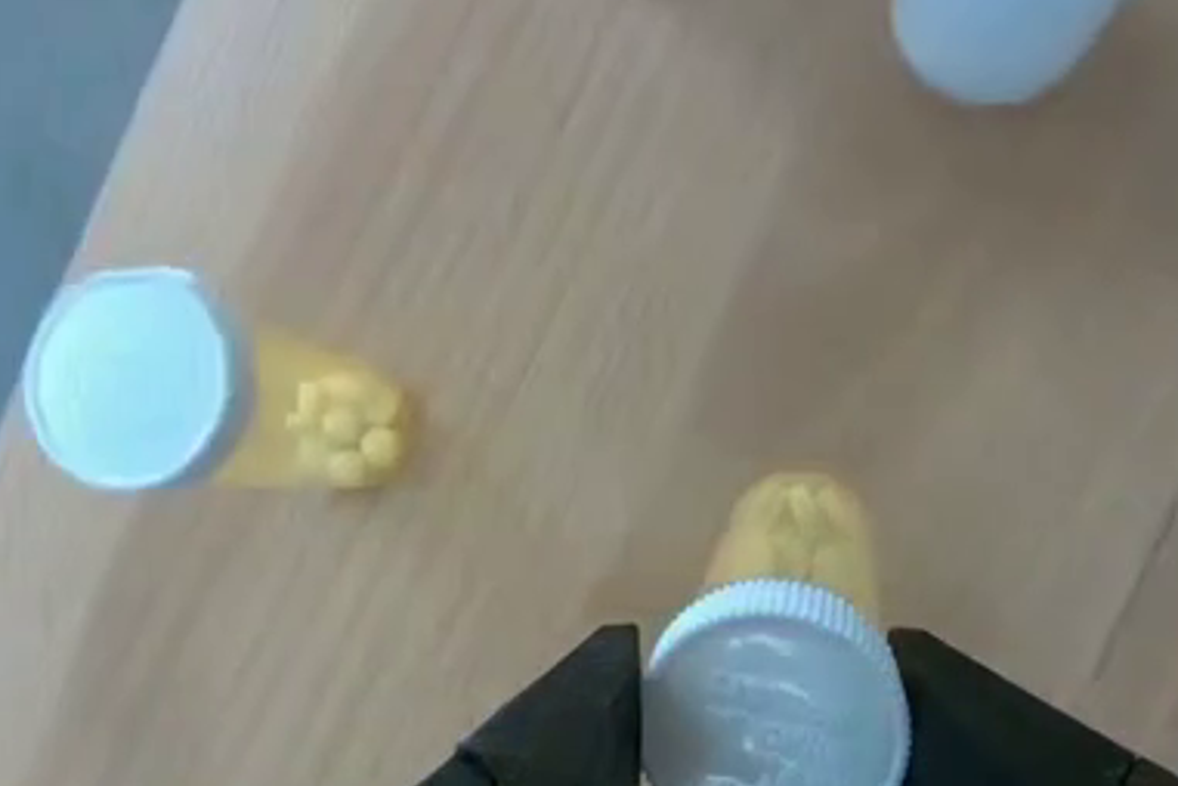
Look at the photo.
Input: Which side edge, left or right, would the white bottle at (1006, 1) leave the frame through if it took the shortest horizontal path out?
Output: Right.
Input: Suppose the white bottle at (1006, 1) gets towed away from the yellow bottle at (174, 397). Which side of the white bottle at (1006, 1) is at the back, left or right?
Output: Left.
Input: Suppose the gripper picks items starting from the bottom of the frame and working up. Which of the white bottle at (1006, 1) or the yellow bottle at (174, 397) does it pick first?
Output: The yellow bottle.
